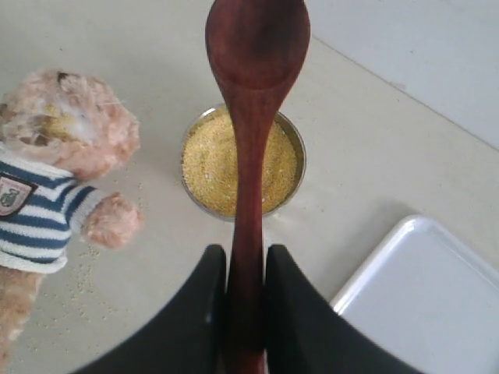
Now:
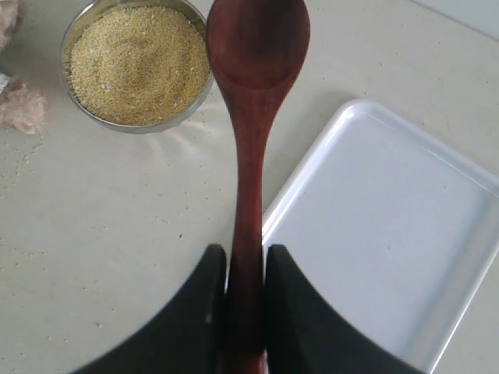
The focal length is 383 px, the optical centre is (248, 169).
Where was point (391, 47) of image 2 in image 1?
[449, 172]
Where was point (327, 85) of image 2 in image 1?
[391, 196]
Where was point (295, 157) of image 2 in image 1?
[358, 258]
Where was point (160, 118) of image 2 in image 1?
hidden
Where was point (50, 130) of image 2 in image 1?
[148, 201]
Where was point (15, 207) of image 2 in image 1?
[109, 265]
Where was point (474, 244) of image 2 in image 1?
out of view
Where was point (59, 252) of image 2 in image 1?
[142, 313]
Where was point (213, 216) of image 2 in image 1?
hidden
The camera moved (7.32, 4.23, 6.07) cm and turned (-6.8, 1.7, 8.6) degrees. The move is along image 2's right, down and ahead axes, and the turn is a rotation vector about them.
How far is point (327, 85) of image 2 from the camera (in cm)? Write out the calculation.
In image 1: (391, 196)
Lens distortion: small
With the camera's turn undone = (391, 196) rotated by (6.8, -1.7, -8.6) degrees = (377, 130)
Disparity in x = 377 - 327 = 50 px
Pixels from centre = 377 - 248 = 129 px
Depth = (focal length × move right - pixels from centre × move ahead) / disparity = (383 × 7.32 - 129 × 6.07) / 50 = (2803.56 - 783.03) / 50 = 2020.53 / 50 = 40.4 cm
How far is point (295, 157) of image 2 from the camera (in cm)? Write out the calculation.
In image 1: (358, 258)
Lens distortion: small
With the camera's turn undone = (358, 258) rotated by (6.8, -1.7, -8.6) degrees = (352, 195)
Disparity in x = 352 - 295 = 57 px
Pixels from centre = 352 - 248 = 104 px
Depth = (focal length × move right - pixels from centre × move ahead) / disparity = (383 × 7.32 - 104 × 6.07) / 57 = (2803.56 - 631.28) / 57 = 2172.28 / 57 = 38.1 cm
